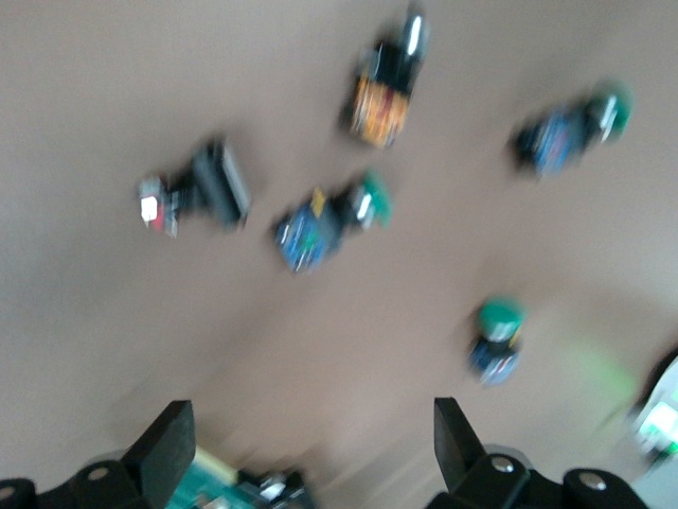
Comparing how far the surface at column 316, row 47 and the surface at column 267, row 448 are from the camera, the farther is the surface at column 267, row 448.
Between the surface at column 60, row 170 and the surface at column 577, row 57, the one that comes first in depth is the surface at column 60, row 170.
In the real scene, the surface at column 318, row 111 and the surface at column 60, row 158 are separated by 15.7 centimeters, point to point.
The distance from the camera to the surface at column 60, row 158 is 23.7 centimeters.
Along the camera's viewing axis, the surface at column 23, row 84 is 21.8 centimeters out.
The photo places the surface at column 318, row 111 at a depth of 26.9 centimeters.
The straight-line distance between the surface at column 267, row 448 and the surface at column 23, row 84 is 33.5 centimeters.
